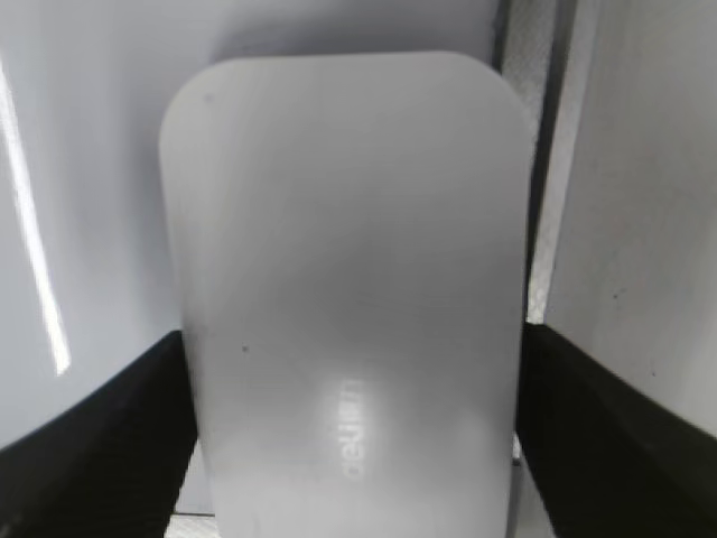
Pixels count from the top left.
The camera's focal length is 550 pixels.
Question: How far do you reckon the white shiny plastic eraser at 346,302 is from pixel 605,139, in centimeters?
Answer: That's roughly 7.3 cm.

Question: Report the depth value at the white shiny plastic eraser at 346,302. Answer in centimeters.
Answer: I'd say 9.7 cm.

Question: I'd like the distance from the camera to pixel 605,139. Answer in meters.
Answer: 0.126 m from the camera.

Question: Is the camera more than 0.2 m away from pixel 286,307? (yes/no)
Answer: no

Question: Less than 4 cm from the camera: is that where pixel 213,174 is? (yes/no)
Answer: no

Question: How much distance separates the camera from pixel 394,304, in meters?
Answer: Roughly 0.097 m from the viewpoint.

